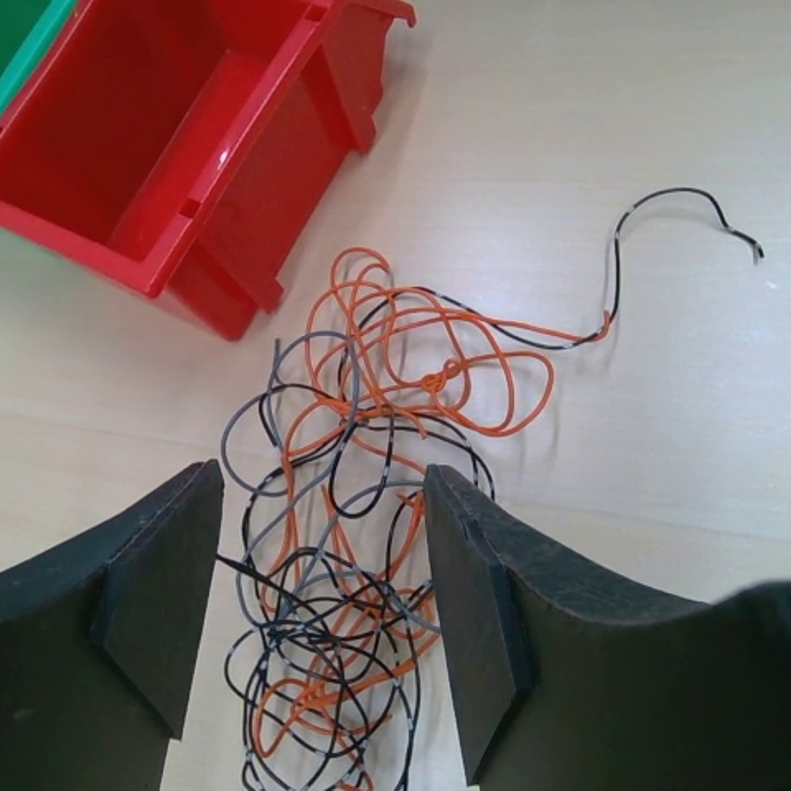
the red plastic bin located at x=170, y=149 side-to-side offset from the gripper axis:
8.6 centimetres to the left
viewer distance to the red plastic bin:
33.7 centimetres
